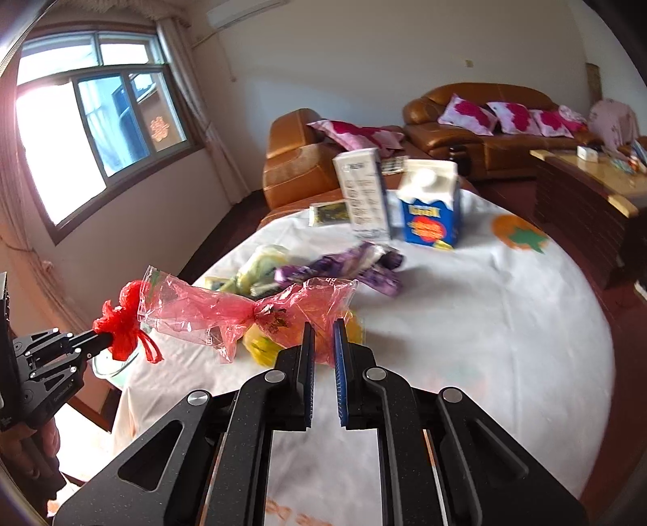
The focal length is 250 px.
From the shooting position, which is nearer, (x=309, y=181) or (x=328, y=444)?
(x=328, y=444)

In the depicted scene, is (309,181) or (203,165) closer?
(309,181)

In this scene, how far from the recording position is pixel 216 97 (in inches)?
83.36

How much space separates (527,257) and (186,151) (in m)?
2.48

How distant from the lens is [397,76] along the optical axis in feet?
6.40

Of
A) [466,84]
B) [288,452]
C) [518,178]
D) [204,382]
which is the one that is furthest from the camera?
[466,84]

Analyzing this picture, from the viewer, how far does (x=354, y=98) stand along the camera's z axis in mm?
2157

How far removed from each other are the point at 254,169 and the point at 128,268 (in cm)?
184.4

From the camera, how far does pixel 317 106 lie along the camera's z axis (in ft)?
7.32

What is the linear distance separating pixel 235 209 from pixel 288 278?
2523 mm

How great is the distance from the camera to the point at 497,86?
1.59 meters

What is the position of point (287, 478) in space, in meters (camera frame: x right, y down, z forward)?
(-0.024, 0.162, 0.137)

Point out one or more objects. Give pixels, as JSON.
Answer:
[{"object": "clear pink bag", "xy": [259, 312]}]

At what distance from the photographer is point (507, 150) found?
4.437ft

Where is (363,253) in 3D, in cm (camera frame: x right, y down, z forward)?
(4.7, -1.2, 26.4)

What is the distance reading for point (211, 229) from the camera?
2.19m

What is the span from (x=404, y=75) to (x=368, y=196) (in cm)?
261.3

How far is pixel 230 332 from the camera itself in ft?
0.41
